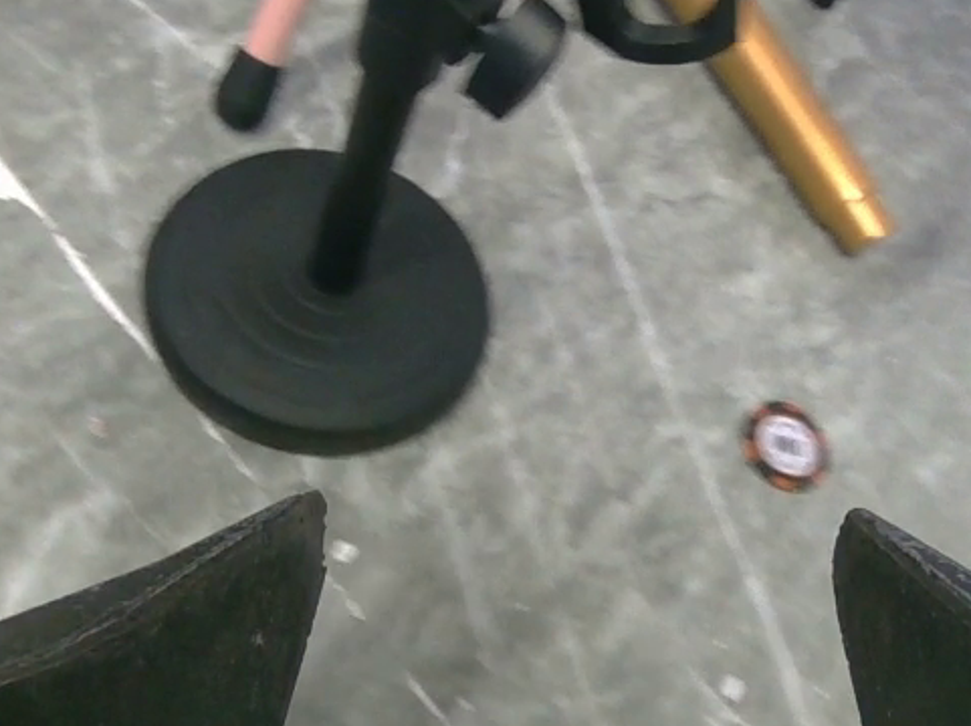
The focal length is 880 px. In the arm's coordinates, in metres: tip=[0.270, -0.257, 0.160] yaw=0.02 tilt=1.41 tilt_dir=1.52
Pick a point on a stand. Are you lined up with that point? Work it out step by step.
Stand: at (315, 281)
Where the gripper would land if lowered straight down: (406, 684)
Gap right in the image ≈ -0.050 m
Gap up in the image ≈ 0.119 m
Image right, in the arm's axes = (cos(yaw), sin(yaw)) = (cos(0.02), sin(0.02)) = (1.000, 0.020)
Image up, in the arm's axes = (-sin(yaw), cos(yaw)) = (-0.020, 1.000)
Move = gap right * image right + gap up * image up = -0.050 * (1.000, 0.020) + 0.119 * (-0.020, 1.000) = (-0.052, 0.118) m
Goal = tip + move = (0.270, -0.257) + (-0.052, 0.118) = (0.218, -0.139) m
Distance to move = sqrt((-0.052)^2 + 0.118^2) = 0.129 m
Lined up (within 0.02 m)? 0.129 >= 0.02, so no
